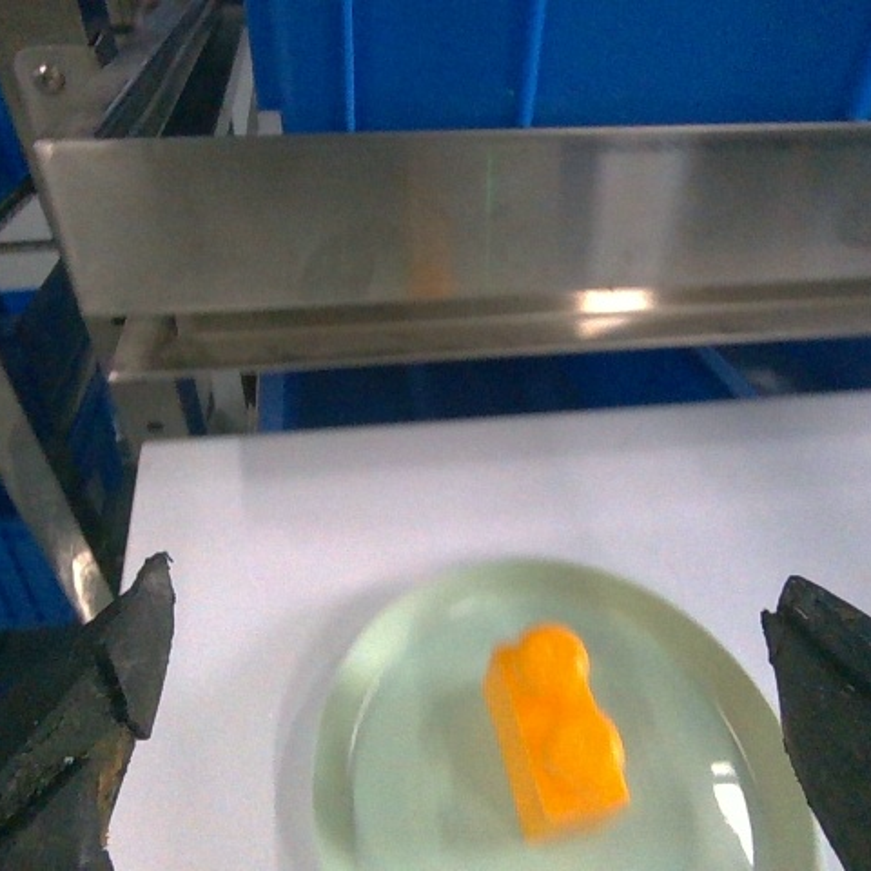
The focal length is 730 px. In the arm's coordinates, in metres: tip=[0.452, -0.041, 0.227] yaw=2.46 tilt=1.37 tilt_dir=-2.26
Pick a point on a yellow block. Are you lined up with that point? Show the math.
Yellow block: pixel (557, 732)
Going straight down, the gripper lands: below the picture
Gap right in the picture ~ 0.044 m
Gap up in the picture ~ 0.057 m
Picture right, in the arm's axes = (cos(yaw), sin(yaw)) = (cos(2.46), sin(2.46)) = (-0.777, 0.630)
Picture up, in the arm's axes = (-sin(yaw), cos(yaw)) = (-0.630, -0.777)
Move = gap right * picture right + gap up * picture up = 0.044 * (-0.777, 0.630) + 0.057 * (-0.630, -0.777) = (-0.070, -0.017) m
Goal = tip + move = (0.452, -0.041) + (-0.070, -0.017) = (0.382, -0.058) m
Distance to move = sqrt((-0.070)**2 + (-0.017)**2) = 0.072 m
Lined up (within 0.02 m)? 0.072 >= 0.02, so no
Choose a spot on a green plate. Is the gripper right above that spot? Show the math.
Green plate: pixel (403, 728)
Going straight down, the gripper lands: below the picture
Gap right in the picture ~ -0.008 m
Gap up in the picture ~ 0.081 m
Picture right, in the arm's axes = (cos(yaw), sin(yaw)) = (cos(2.46), sin(2.46)) = (-0.777, 0.630)
Picture up, in the arm's axes = (-sin(yaw), cos(yaw)) = (-0.630, -0.777)
Move = gap right * picture right + gap up * picture up = -0.008 * (-0.777, 0.630) + 0.081 * (-0.630, -0.777) = (-0.045, -0.068) m
Goal = tip + move = (0.452, -0.041) + (-0.045, -0.068) = (0.407, -0.109) m
Distance to move = sqrt((-0.045)**2 + (-0.068)**2) = 0.082 m
Lined up (within 0.02 m)? 0.082 >= 0.02, so no
